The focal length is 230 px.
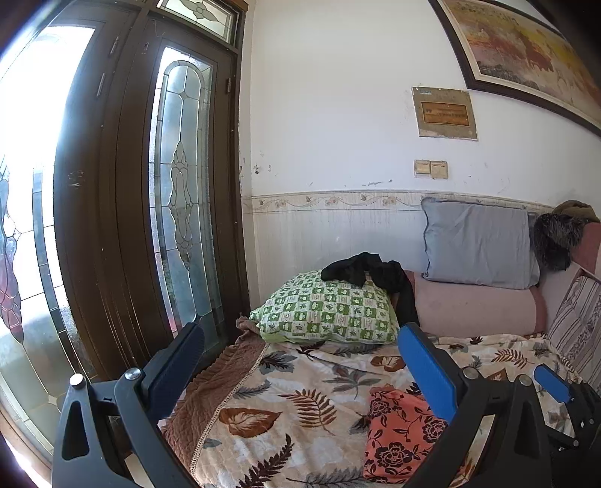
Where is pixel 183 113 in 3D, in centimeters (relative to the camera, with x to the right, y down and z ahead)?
(-55.4, -69.5, 84.2)

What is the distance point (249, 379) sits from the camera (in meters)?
0.634

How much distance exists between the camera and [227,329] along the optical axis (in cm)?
126.9

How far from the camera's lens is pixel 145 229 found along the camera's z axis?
760 mm

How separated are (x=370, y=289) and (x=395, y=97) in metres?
0.970

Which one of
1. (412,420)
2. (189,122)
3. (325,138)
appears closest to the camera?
(412,420)

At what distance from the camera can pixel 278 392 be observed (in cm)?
58.4

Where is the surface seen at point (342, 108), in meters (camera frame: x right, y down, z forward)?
(0.228, -0.796, 1.023)

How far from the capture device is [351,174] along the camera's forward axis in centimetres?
109.7

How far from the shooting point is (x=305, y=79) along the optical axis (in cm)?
104.9

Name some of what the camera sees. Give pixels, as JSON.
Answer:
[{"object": "glass door", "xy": [180, 195]}]

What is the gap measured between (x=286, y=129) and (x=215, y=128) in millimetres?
402

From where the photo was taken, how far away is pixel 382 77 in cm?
88.3

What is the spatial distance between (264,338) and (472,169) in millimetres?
1213

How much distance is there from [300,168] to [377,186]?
0.429 meters

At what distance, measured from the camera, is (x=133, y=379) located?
59 mm

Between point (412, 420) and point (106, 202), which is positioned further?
point (106, 202)

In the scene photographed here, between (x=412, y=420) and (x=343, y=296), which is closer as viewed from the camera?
(x=412, y=420)
